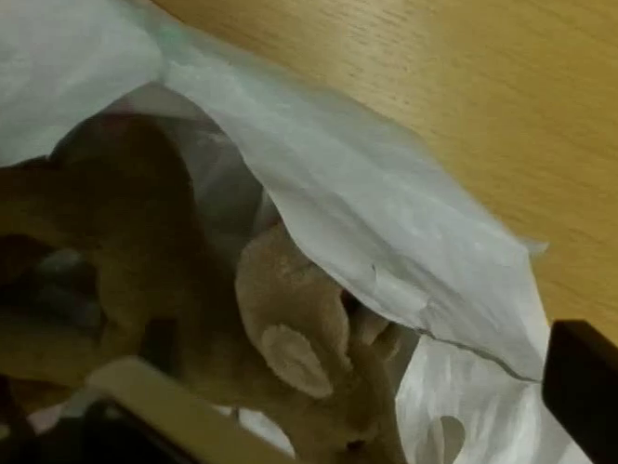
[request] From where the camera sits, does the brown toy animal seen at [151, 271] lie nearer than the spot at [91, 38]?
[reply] No.
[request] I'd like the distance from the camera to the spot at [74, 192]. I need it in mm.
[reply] Roughly 251mm.
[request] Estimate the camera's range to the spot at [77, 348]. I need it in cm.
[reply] Roughly 25.5cm.
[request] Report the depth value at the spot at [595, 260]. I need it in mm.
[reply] Roughly 337mm.
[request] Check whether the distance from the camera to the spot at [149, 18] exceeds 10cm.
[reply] Yes.
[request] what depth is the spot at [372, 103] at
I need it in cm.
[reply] Roughly 31.2cm.
